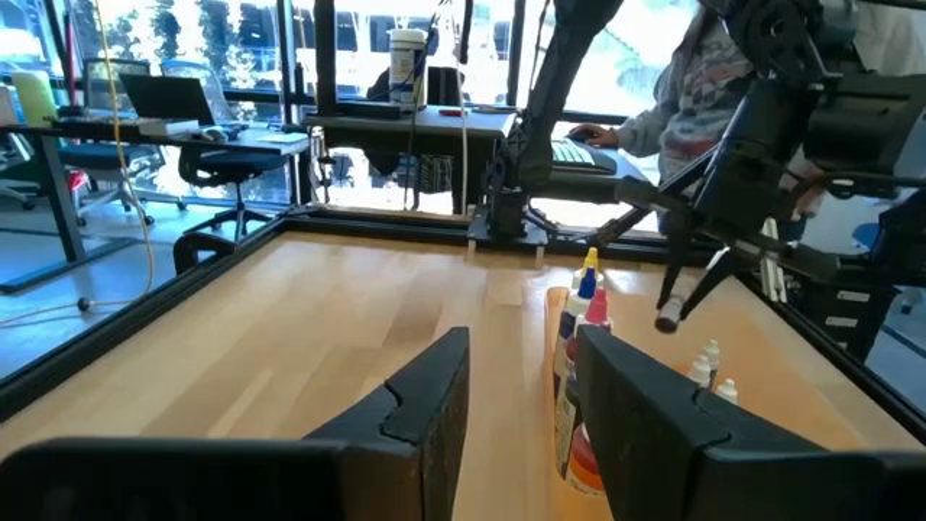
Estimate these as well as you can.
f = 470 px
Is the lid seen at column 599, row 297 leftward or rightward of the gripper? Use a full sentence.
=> From the hand's current position, the lid seen at column 599, row 297 is to the right.
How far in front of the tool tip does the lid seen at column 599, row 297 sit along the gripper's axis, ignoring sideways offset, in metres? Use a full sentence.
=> The remaining forward travel before the fingers are even with the lid seen at column 599, row 297 is 0.217 metres.
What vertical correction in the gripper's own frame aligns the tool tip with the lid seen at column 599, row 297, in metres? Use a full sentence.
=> In the gripper's own frame, the vertical correction needed to align with the lid seen at column 599, row 297 is 0.083 metres down.
